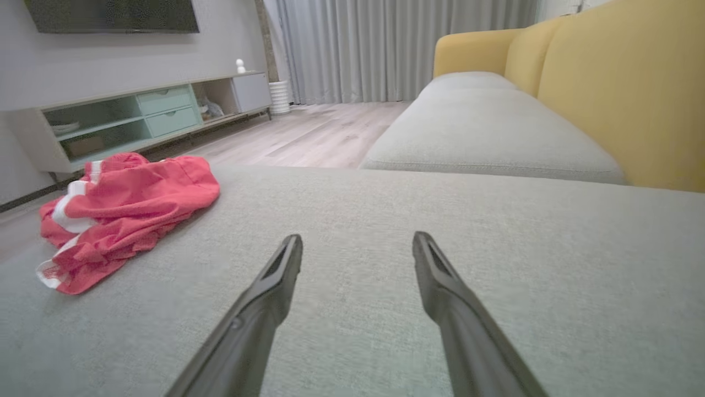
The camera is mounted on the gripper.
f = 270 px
A straight line from pixel (460, 111) to the garment located at (126, 209) would be 89.0 centimeters long.
The image puts the garment located at (126, 209) at a depth of 30.6 centimeters.
By my estimate, pixel (641, 367) is 15.3 centimeters from the camera.
The distance from the camera to pixel (627, 239) is 24.5 centimeters.
Pixel (417, 48) lies at roughly 323.9 centimeters from the camera.
Pixel (417, 48) lies at a distance from pixel (217, 142) of about 255.2 centimeters.
Seen from the camera, pixel (217, 142) lies at a depth of 241.1 centimeters.
